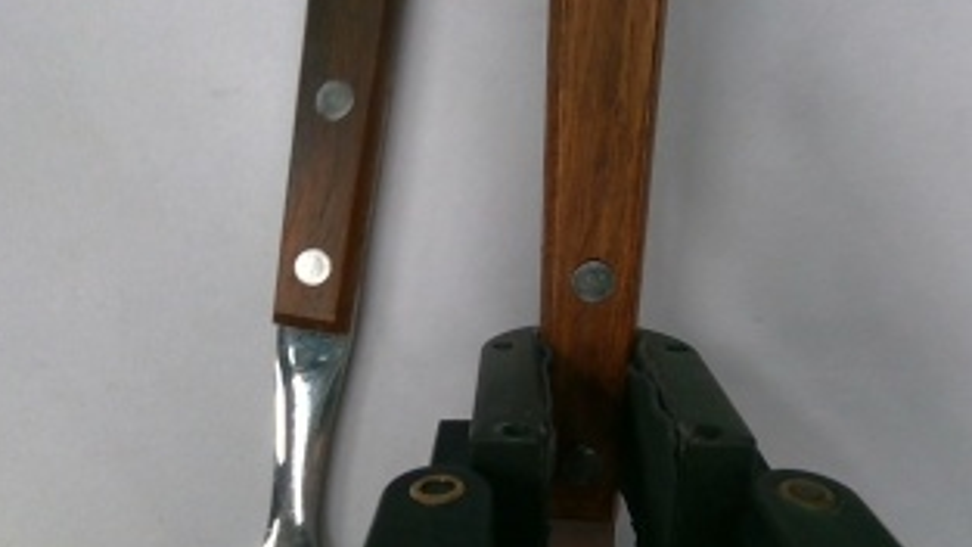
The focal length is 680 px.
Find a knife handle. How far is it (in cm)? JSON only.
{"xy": [330, 138], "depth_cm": 10.8}
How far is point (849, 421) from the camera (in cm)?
11.9
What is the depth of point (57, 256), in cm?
11.9
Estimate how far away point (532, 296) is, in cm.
11.8
